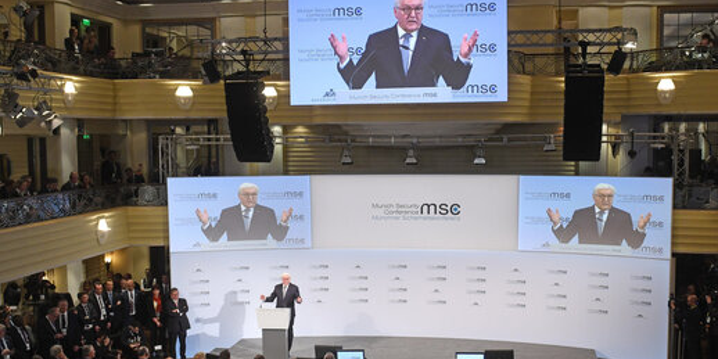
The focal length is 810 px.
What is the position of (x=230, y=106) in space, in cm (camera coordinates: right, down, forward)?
(-247, -141, 1577)

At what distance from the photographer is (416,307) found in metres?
16.8

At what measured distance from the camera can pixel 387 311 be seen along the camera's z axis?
55.3 ft

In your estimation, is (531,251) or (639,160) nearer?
(531,251)

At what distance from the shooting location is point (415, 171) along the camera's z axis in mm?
22254

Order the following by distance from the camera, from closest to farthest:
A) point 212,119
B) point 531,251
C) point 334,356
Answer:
point 334,356
point 531,251
point 212,119

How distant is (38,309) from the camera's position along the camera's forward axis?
18.6 meters

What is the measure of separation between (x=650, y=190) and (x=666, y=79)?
2.94 meters

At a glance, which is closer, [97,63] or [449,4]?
[449,4]

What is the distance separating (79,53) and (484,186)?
9284mm

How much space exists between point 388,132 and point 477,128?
211cm

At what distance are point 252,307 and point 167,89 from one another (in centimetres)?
549

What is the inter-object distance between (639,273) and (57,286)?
546 inches

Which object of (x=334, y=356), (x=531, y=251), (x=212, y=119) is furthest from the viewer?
(x=212, y=119)

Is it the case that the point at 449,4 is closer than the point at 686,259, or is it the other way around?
the point at 449,4

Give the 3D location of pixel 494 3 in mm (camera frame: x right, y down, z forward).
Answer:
(2563, -3331, 15233)

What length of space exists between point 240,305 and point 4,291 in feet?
18.1

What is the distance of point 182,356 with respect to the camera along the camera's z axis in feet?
53.7

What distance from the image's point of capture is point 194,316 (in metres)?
17.0

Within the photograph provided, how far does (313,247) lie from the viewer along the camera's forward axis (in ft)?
55.1

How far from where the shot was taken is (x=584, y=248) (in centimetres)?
1543

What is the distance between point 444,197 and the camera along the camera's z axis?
16209mm

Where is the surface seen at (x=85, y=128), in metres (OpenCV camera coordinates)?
(-7.16, -1.34, 21.59)
